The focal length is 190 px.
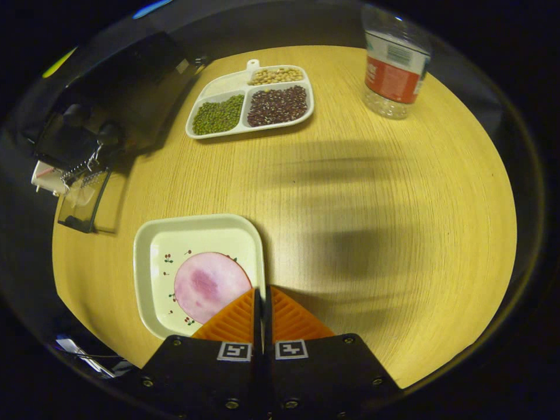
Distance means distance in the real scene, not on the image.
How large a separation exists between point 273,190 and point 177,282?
0.136 meters

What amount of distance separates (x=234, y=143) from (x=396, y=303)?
0.235 m

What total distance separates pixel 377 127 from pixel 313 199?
0.383 feet

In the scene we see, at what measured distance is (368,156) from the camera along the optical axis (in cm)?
15.4

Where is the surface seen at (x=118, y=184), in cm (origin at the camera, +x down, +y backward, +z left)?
(-5.2, -22.2, 26.8)

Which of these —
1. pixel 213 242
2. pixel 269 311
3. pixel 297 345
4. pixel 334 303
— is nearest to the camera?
pixel 297 345

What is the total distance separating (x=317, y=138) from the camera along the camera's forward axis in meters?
0.168

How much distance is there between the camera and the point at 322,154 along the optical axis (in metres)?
0.163

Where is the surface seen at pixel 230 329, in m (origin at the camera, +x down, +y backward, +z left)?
(0.074, -0.080, 0.025)

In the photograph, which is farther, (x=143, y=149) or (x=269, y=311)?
(x=143, y=149)

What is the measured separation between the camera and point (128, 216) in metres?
0.197

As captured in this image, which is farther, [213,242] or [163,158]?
[163,158]

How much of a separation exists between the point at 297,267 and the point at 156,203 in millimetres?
180

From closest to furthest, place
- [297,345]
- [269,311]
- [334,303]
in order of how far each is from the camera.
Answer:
[297,345] < [269,311] < [334,303]

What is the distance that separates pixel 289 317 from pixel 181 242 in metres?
0.128

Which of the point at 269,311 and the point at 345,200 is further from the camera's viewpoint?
the point at 345,200

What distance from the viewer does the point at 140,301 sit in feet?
0.449

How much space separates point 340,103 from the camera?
17.5 centimetres

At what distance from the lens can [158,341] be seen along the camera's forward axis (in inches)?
5.57

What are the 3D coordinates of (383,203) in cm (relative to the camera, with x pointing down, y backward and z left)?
(-0.6, -14.1, -8.8)

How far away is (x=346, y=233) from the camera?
5.54 inches

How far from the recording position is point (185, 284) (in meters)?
0.145

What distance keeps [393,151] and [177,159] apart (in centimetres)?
24.4
